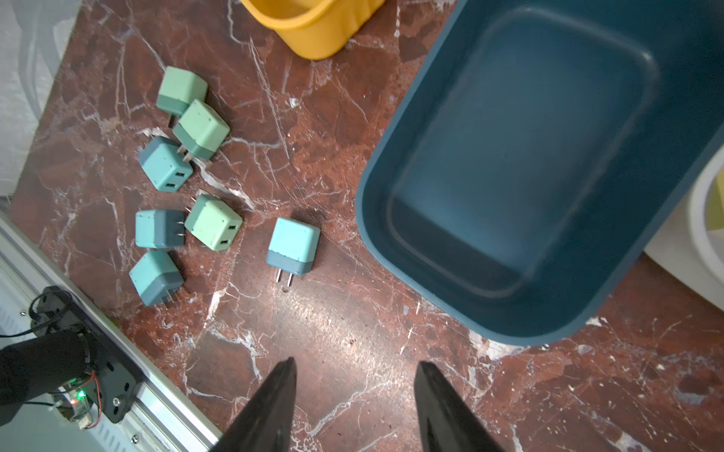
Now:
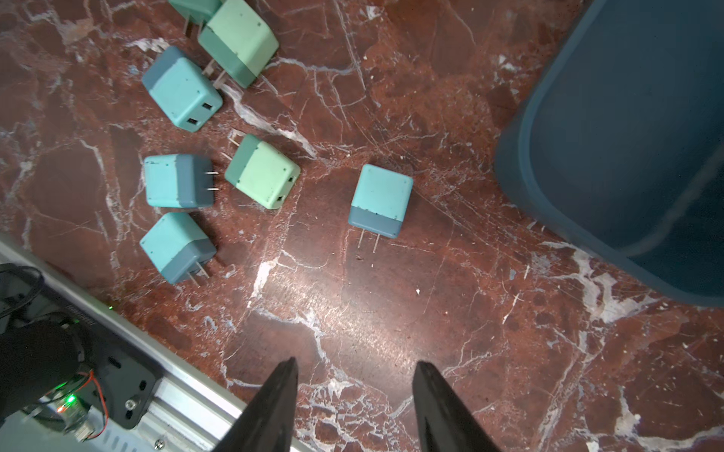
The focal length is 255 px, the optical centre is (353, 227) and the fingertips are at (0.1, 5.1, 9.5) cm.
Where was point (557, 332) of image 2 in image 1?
[448, 366]
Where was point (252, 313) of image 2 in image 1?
[206, 333]
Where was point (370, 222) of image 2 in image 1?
[281, 263]
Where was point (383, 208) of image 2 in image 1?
[290, 251]
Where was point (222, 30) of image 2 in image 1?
[186, 124]
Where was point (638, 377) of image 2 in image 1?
[528, 417]
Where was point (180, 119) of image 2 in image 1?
[159, 184]
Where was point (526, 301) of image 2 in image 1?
[419, 335]
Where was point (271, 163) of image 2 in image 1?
[214, 216]
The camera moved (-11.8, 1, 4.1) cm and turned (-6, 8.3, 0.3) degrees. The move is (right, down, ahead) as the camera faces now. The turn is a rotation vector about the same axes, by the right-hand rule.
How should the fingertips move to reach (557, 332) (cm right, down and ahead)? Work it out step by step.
Match in image 1: (448, 366)
Lens distortion: small
With the camera's turn undone = (448, 366) rotated by (6, -8.3, -0.3) degrees = (405, 328)
Shift in x = 405 − 557 = -152 px
Pixels from centre = 405 − 353 = 52 px
Depth = (focal length × move right − pixels from centre × move ahead) ÷ shift = (255 × (-11.8) − 52 × 4.1) ÷ (-152) = (-3009 − 213.2) ÷ (-152) = -3222.2 ÷ (-152) = 21.2 cm
Right of the camera ≈ 17.0 cm
Down from the camera ≈ 8.1 cm
Offset = (right, down, depth) − fingertips = (17.0, 8.1, 21.2) − (0.1, 5.1, 9.5) = (16.9, 3.0, 11.7) cm
Between the fingers? no
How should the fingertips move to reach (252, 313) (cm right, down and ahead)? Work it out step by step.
Match in image 1: (206, 333)
Lens distortion: small
With the camera's turn undone = (206, 333) rotated by (6, -8.3, -0.3) degrees = (160, 313)
Shift in x = 160 − 252 = -92 px
Pixels from centre = 160 − 353 = -193 px
Depth = (focal length × move right − pixels from centre × move ahead) ÷ shift = (255 × (-11.8) − (-193) × 4.1) ÷ (-92) = (-3009 − (-791.3)) ÷ (-92) = -2217.7 ÷ (-92) = 24.1 cm
Right of the camera ≈ -9.5 cm
Down from the camera ≈ 7.6 cm
Offset = (right, down, depth) − fingertips = (-9.5, 7.6, 24.1) − (0.1, 5.1, 9.5) = (-9.6, 2.5, 14.6) cm
Between the fingers? no
